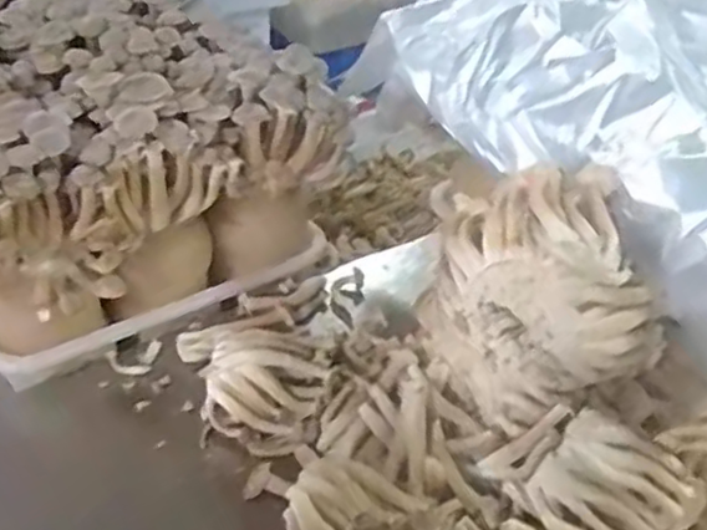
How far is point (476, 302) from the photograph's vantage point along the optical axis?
2.546 ft

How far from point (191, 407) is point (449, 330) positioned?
29.4cm

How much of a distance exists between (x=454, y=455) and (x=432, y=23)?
457 millimetres

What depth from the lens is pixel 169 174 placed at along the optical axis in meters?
0.830

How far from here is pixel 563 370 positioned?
74.7 cm

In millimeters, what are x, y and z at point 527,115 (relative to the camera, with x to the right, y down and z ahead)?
(175, -151, 820)

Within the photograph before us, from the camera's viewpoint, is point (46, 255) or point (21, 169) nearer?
point (21, 169)

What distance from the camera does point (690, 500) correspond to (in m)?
0.750

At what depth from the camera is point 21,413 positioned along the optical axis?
2.896 feet

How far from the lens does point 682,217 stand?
70.6 cm

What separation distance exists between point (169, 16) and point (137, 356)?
0.443m

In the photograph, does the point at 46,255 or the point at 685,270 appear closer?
the point at 685,270

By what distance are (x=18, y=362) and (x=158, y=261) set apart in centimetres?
19.6

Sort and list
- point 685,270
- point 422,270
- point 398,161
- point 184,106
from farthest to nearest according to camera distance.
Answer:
point 398,161 → point 422,270 → point 184,106 → point 685,270

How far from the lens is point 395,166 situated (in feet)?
5.119

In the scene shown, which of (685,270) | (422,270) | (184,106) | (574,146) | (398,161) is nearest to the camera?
(685,270)

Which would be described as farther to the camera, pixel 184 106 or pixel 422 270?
pixel 422 270

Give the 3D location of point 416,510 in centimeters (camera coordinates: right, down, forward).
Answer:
(5.7, 22.3, 73.1)

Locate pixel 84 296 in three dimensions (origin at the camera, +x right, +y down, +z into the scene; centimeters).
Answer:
(-28.0, 3.3, 82.2)

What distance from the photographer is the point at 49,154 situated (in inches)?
29.39

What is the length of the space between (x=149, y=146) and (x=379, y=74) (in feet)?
1.051

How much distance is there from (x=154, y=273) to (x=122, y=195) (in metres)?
0.175

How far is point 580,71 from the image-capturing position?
0.855 meters
